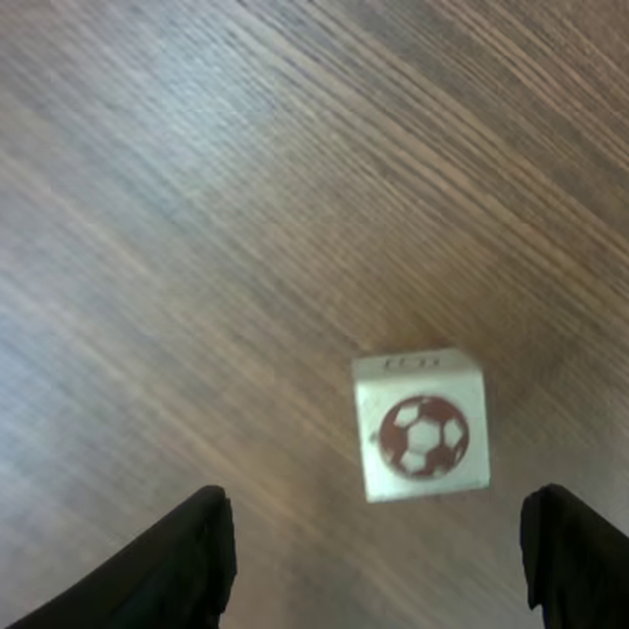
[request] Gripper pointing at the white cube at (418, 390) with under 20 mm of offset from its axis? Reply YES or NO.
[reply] YES
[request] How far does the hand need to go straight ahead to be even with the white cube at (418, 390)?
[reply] 3.8 cm
